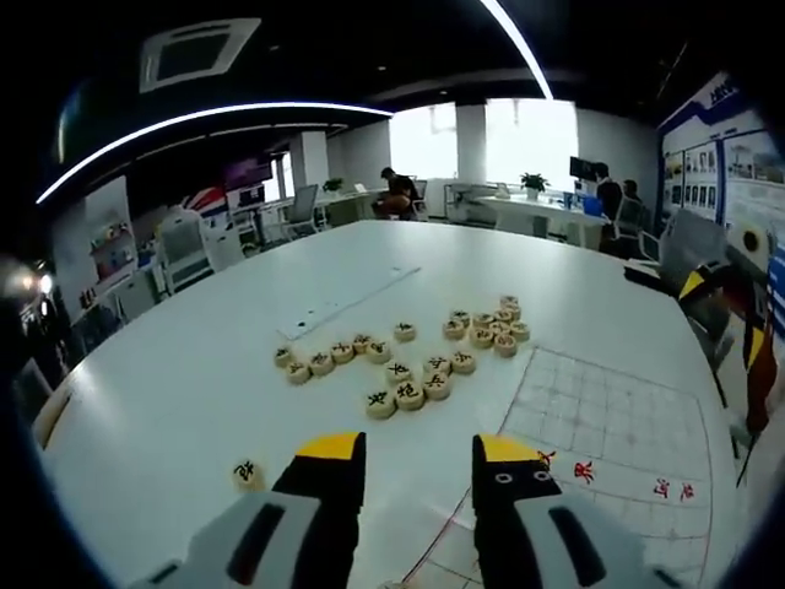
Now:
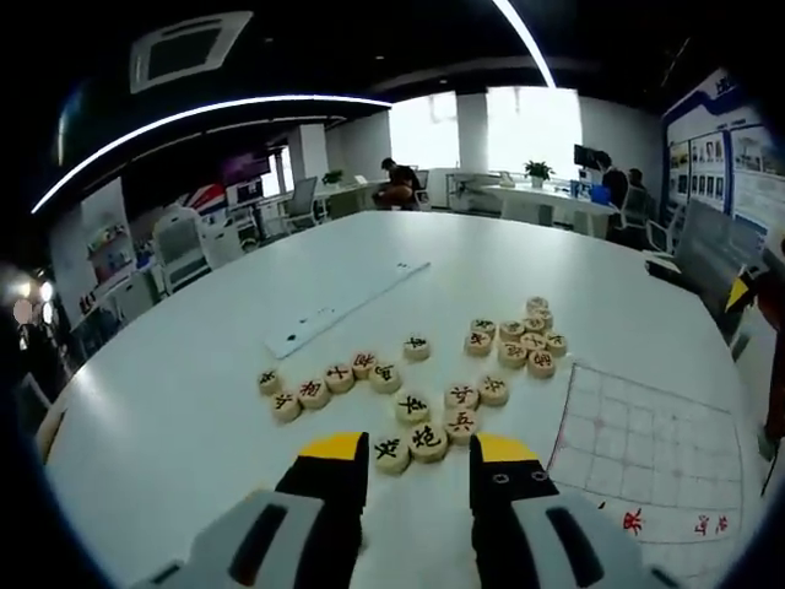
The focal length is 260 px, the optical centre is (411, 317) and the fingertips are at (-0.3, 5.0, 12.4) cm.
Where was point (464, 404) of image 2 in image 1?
[438, 369]
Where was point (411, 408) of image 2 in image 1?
[397, 371]
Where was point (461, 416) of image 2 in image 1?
[435, 377]
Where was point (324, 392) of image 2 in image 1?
[329, 362]
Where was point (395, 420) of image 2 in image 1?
[385, 382]
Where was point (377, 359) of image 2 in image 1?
[373, 338]
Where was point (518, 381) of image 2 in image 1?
[485, 357]
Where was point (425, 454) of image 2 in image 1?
[406, 402]
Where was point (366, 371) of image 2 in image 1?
[363, 346]
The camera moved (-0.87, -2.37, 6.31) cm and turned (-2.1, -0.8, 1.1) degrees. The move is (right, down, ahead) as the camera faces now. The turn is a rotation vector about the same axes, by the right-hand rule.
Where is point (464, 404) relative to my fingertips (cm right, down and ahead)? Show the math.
In image 1: (438, 369)
Lens distortion: too large to triangulate
Depth ≈ 18.0 cm
Right of the camera ≈ 3.9 cm
Down from the camera ≈ 6.4 cm
Offset = (right, down, depth) − fingertips = (3.9, 6.4, 18.0) − (-0.3, 5.0, 12.4) = (4.2, 1.4, 5.6) cm
Would the fingertips close on that exact spot? no
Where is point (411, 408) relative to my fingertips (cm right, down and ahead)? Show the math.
In image 1: (397, 371)
Lens distortion: small
Without the rotation = (397, 371) rotated by (2.1, 0.8, -1.1) degrees = (402, 361)
Shift in y = 361 − 408 = -47 px
Pixels from centre = 361 − 317 = 44 px
Depth = (focal length × move down − pixels from centre × move ahead) ÷ shift = (260 × (-2.37) − 44 × 6.31) ÷ (-47) = (-616.2 − 277.64) ÷ (-47) = -893.84 ÷ (-47) = 19.0 cm
Right of the camera ≈ 0.0 cm
Down from the camera ≈ 6.9 cm
Offset = (right, down, depth) − fingertips = (0.0, 6.9, 19.0) − (-0.3, 5.0, 12.4) = (0.3, 1.9, 6.6) cm
Would the fingertips close on that exact spot? no
